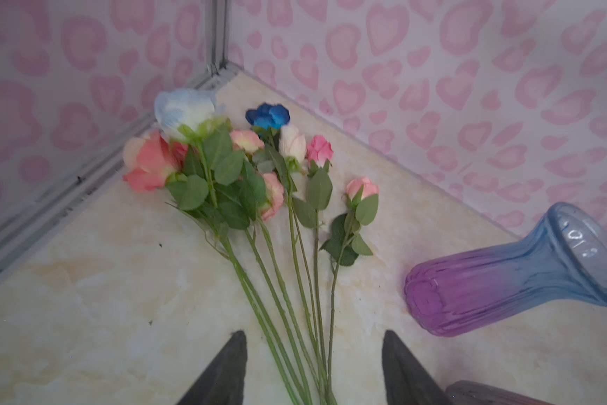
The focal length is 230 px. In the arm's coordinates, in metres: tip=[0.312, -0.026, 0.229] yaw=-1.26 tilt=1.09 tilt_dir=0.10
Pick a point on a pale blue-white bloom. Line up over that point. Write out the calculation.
Pale blue-white bloom: pixel (183, 109)
Going straight down, the gripper lands at: (241, 363)
Error right in the picture: about -0.121 m
Error up in the picture: about 0.241 m
Picture right, in the arm's axes = (cos(yaw), sin(yaw)) = (cos(-1.26), sin(-1.26)) = (0.306, -0.952)
Picture up, in the arm's axes = (-sin(yaw), cos(yaw)) = (0.952, 0.306)
Move = error right * picture right + error up * picture up = -0.121 * (0.306, -0.952) + 0.241 * (0.952, 0.306) = (0.192, 0.189) m
Goal = tip + move = (0.312, -0.026) + (0.192, 0.189) = (0.504, 0.163) m
Distance to move = sqrt(0.192^2 + 0.189^2) = 0.269 m
Lined up already (within 0.02 m)? 0.269 >= 0.02, so no
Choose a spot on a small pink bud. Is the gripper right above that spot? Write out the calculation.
Small pink bud: pixel (367, 190)
Going straight down, the gripper lands at: (241, 363)
Error right in the picture: about 0.167 m
Error up in the picture: about 0.243 m
Picture right, in the arm's axes = (cos(yaw), sin(yaw)) = (cos(-1.26), sin(-1.26)) = (0.306, -0.952)
Picture up, in the arm's axes = (-sin(yaw), cos(yaw)) = (0.952, 0.306)
Move = error right * picture right + error up * picture up = 0.167 * (0.306, -0.952) + 0.243 * (0.952, 0.306) = (0.282, -0.085) m
Goal = tip + move = (0.312, -0.026) + (0.282, -0.085) = (0.594, -0.111) m
Distance to move = sqrt(0.282^2 + (-0.085)^2) = 0.295 m
Lined up (within 0.02 m)? 0.295 >= 0.02, so no
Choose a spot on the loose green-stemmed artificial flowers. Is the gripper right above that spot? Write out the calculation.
Loose green-stemmed artificial flowers: pixel (269, 203)
Going straight down, the gripper lands at: (241, 363)
Error right in the picture: about 0.002 m
Error up in the picture: about 0.182 m
Picture right, in the arm's axes = (cos(yaw), sin(yaw)) = (cos(-1.26), sin(-1.26)) = (0.306, -0.952)
Picture up, in the arm's axes = (-sin(yaw), cos(yaw)) = (0.952, 0.306)
Move = error right * picture right + error up * picture up = 0.002 * (0.306, -0.952) + 0.182 * (0.952, 0.306) = (0.174, 0.054) m
Goal = tip + move = (0.312, -0.026) + (0.174, 0.054) = (0.486, 0.028) m
Distance to move = sqrt(0.174^2 + 0.054^2) = 0.182 m
Lined up (within 0.02 m)? 0.182 >= 0.02, so no
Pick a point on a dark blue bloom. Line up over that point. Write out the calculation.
Dark blue bloom: pixel (267, 116)
Going straight down, the gripper lands at: (241, 363)
Error right in the picture: about -0.021 m (measured in the arm's xy plane; from this camera angle, the point appears right of the landing spot)
Error up in the picture: about 0.332 m
Picture right, in the arm's axes = (cos(yaw), sin(yaw)) = (cos(-1.26), sin(-1.26)) = (0.306, -0.952)
Picture up, in the arm's axes = (-sin(yaw), cos(yaw)) = (0.952, 0.306)
Move = error right * picture right + error up * picture up = -0.021 * (0.306, -0.952) + 0.332 * (0.952, 0.306) = (0.310, 0.122) m
Goal = tip + move = (0.312, -0.026) + (0.310, 0.122) = (0.622, 0.096) m
Distance to move = sqrt(0.310^2 + 0.122^2) = 0.333 m
Lined up already (within 0.02 m)? 0.333 >= 0.02, so no
